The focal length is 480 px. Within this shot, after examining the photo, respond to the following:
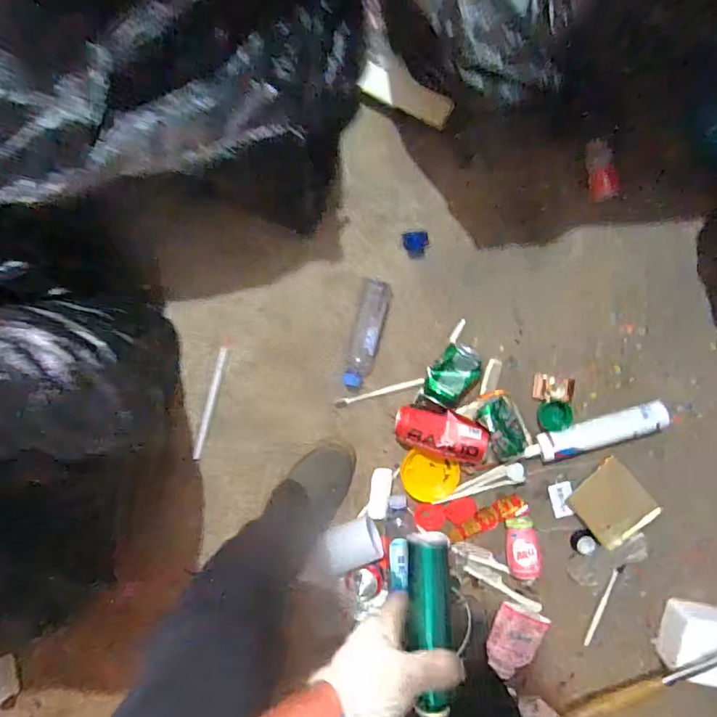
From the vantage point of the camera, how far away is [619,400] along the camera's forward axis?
0.870 metres

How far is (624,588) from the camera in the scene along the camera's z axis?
920 mm

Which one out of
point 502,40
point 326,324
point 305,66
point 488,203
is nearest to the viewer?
point 502,40

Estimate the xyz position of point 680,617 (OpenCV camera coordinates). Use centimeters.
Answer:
(57.6, 46.3, 86.2)

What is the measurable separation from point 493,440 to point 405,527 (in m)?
0.232

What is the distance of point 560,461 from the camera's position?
2.861ft

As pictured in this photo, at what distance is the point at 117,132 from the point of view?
666mm

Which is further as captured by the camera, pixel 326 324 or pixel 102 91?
pixel 326 324

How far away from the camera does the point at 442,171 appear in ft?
2.680

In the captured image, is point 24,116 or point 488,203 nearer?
point 24,116

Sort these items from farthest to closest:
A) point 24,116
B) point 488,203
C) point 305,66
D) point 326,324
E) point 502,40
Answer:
1. point 326,324
2. point 488,203
3. point 305,66
4. point 24,116
5. point 502,40

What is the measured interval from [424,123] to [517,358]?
0.434m

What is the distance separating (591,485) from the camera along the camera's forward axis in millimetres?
882

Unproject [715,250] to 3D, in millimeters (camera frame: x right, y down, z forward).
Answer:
(584, -178, 790)

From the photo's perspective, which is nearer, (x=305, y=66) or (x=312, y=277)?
(x=305, y=66)

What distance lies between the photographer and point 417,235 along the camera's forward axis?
0.858m

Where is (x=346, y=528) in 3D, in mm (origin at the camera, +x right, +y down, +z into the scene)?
(-22, 313, 885)

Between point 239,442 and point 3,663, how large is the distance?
2.065ft

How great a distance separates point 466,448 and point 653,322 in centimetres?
38.8

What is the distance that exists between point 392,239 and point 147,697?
2.815 feet

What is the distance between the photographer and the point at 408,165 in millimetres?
826

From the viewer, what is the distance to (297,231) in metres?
0.843

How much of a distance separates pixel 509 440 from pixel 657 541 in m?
0.452
